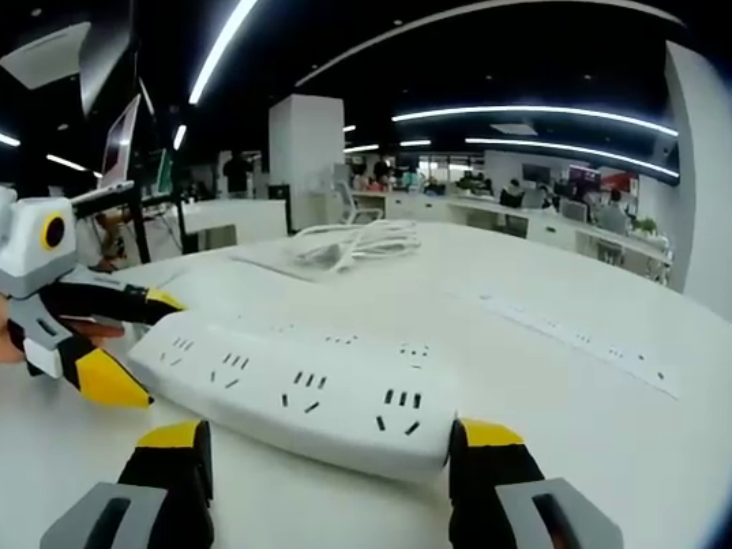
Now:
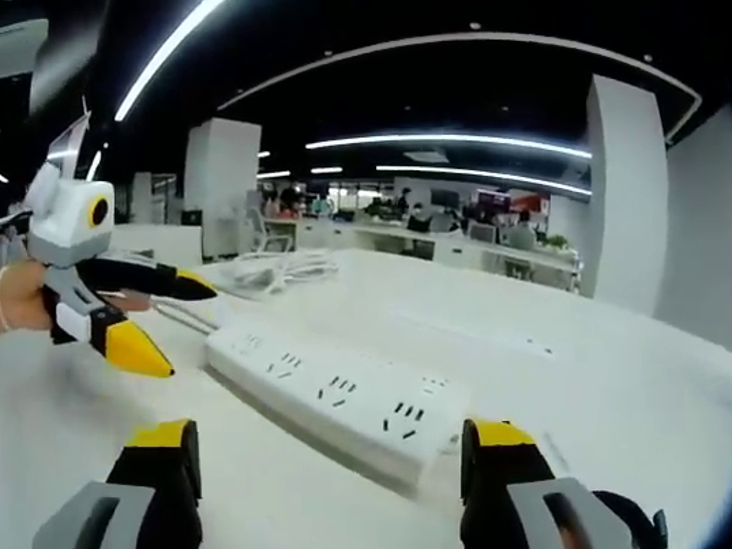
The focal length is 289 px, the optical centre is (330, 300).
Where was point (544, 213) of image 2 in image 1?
[634, 193]
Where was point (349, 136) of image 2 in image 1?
[433, 108]
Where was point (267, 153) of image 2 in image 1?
[353, 127]
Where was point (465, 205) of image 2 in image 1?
[556, 181]
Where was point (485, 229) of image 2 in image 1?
[577, 207]
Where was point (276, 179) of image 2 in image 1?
[364, 152]
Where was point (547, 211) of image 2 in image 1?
[636, 192]
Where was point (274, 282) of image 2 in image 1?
[342, 259]
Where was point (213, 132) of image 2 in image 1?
[294, 109]
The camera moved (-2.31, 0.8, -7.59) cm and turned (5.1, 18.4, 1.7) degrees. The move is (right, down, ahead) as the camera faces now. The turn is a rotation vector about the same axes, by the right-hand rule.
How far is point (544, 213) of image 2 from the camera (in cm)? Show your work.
Match in image 1: (634, 193)
Lens distortion: too large to triangulate
Depth ~ 379.5 cm
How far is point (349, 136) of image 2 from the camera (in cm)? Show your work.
Match in image 1: (433, 108)
Lens distortion: too large to triangulate
Depth ~ 441.1 cm
